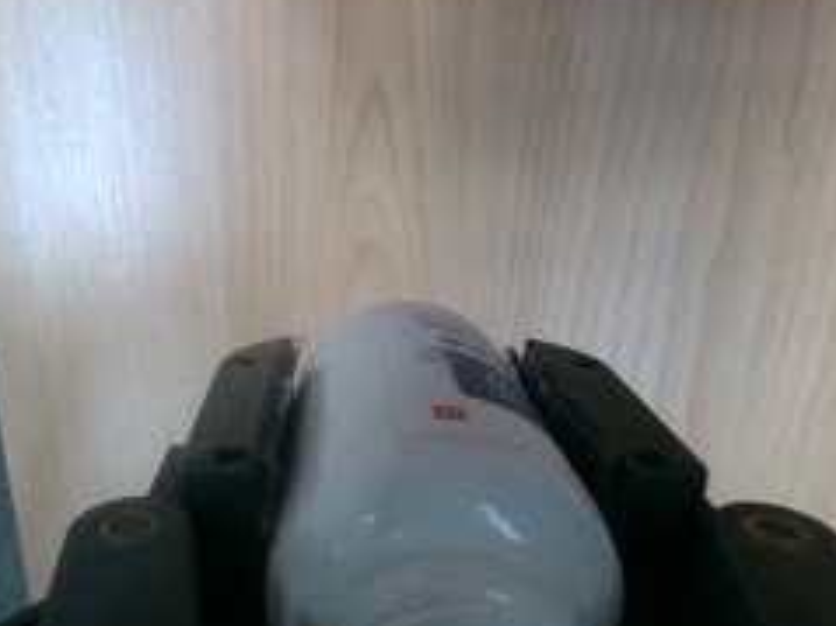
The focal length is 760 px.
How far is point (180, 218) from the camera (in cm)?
23.7
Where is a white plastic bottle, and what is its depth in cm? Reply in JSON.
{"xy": [442, 589], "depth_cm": 6.1}
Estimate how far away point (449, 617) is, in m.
0.059
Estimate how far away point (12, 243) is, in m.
0.238
